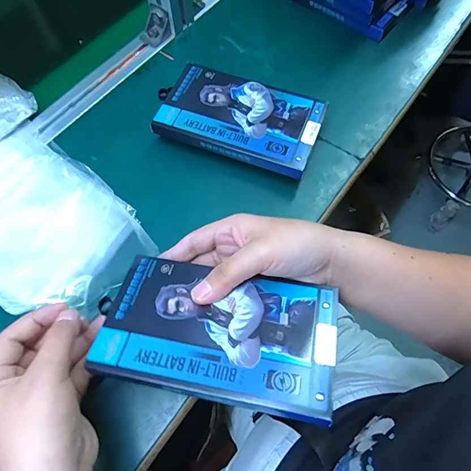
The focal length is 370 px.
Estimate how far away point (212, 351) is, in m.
0.25
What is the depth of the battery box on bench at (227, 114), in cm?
39.3
